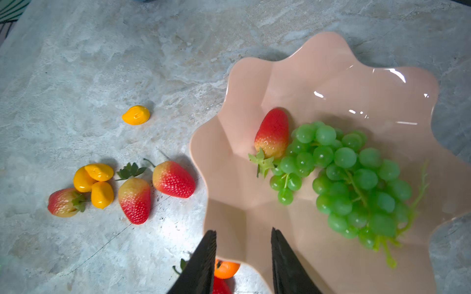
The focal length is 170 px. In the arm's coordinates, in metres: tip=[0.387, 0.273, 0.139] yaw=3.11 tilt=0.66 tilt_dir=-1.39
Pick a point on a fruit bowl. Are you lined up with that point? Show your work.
Fruit bowl: pixel (319, 84)
Where the gripper would land if lowered straight down: (254, 206)
Offset right in the picture ≈ 0.081 m
Offset up in the picture ≈ 0.137 m
Picture right, in the arm's axes = (cos(yaw), sin(yaw)) = (cos(3.11), sin(3.11)) = (-1.000, 0.032)
Picture up, in the arm's axes = (-sin(yaw), cos(yaw)) = (-0.032, -1.000)
Move = offset right * picture right + offset up * picture up = 0.081 * (-1.000, 0.032) + 0.137 * (-0.032, -1.000) = (-0.085, -0.134) m
New position = tip + move = (0.387, 0.273) + (-0.085, -0.134) = (0.302, 0.139) m
Distance to move = sqrt((-0.085)^2 + (-0.134)^2) = 0.159 m
Lined up (within 0.02 m)? 0.159 >= 0.02, so no
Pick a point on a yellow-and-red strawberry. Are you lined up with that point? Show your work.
Yellow-and-red strawberry: pixel (172, 180)
Where the gripper would land if lowered straight down: (254, 206)
Offset right in the picture ≈ -0.107 m
Offset up in the picture ≈ 0.030 m
Picture right, in the arm's axes = (cos(yaw), sin(yaw)) = (cos(3.11), sin(3.11)) = (-1.000, 0.032)
Picture up, in the arm's axes = (-sin(yaw), cos(yaw)) = (-0.032, -1.000)
Move = offset right * picture right + offset up * picture up = -0.107 * (-1.000, 0.032) + 0.030 * (-0.032, -1.000) = (0.106, -0.033) m
New position = tip + move = (0.387, 0.273) + (0.106, -0.033) = (0.493, 0.240) m
Distance to move = sqrt(0.106^2 + (-0.033)^2) = 0.111 m
Lined up (within 0.02 m)? 0.111 >= 0.02, so no
